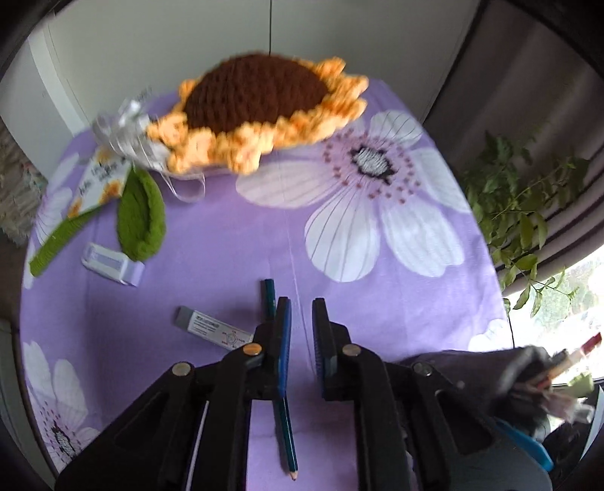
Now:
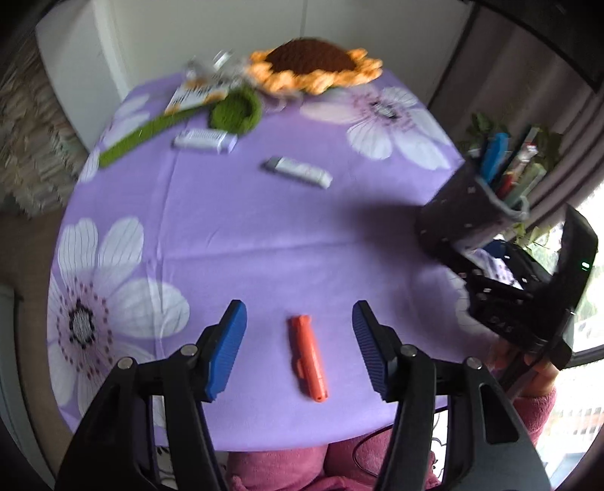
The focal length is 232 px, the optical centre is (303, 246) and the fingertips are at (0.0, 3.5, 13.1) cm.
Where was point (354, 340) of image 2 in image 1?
out of view
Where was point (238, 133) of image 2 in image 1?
[138, 259]
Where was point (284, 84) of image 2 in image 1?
[197, 159]
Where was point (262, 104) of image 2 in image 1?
[168, 199]
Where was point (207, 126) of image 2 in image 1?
[115, 233]
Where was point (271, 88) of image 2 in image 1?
[178, 168]
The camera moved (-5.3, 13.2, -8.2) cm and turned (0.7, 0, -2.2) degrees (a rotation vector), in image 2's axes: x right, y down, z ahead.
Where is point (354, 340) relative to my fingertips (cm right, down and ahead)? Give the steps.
In image 1: out of view, so can't triangulate
Depth ≈ 16.7 cm
Right of the camera ≈ 3.9 cm
Down from the camera ≈ 7.3 cm
Offset = (right, down, depth) − fingertips = (3.9, 7.3, 16.7) − (0.0, 3.5, 13.1) = (3.9, 3.8, 3.6) cm
Would the fingertips close on that exact spot? no
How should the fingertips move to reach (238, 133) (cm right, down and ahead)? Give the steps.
In image 1: (138, 259)
Lens distortion: too large to triangulate
Depth ≈ 22.8 cm
Right of the camera ≈ -7.3 cm
Down from the camera ≈ -12.6 cm
Offset = (right, down, depth) − fingertips = (-7.3, -12.6, 22.8) − (0.0, 3.5, 13.1) = (-7.3, -16.1, 9.7) cm
Would the fingertips close on that exact spot? no
